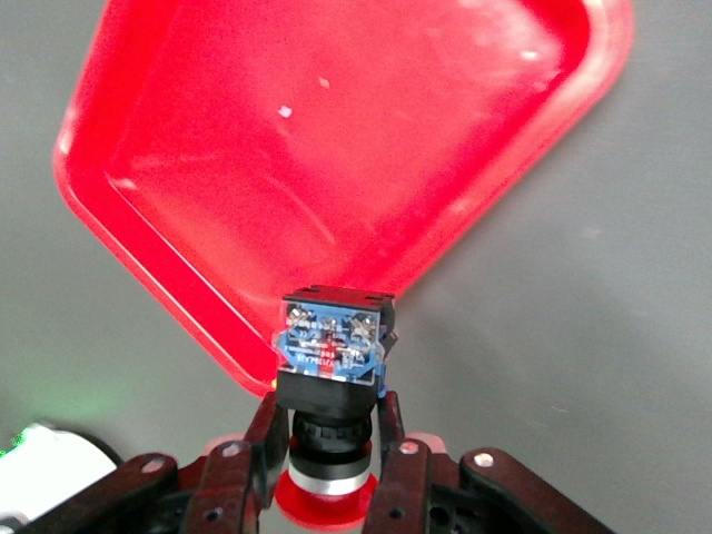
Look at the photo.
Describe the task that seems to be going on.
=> The robot gripper seems to be holding a push-button switch, perhaps to place it in or take it from the tray.
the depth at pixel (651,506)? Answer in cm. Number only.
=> 27.2
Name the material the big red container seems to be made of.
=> Shiny plastic
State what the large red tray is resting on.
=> The red tray is on a plain grey surface.
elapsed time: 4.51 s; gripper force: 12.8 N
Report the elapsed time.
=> The elapsed time is 4.51 s.
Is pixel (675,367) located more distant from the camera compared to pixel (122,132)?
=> No
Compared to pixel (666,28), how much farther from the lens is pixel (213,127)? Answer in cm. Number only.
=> 10.2
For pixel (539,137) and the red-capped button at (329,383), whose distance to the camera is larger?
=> pixel (539,137)
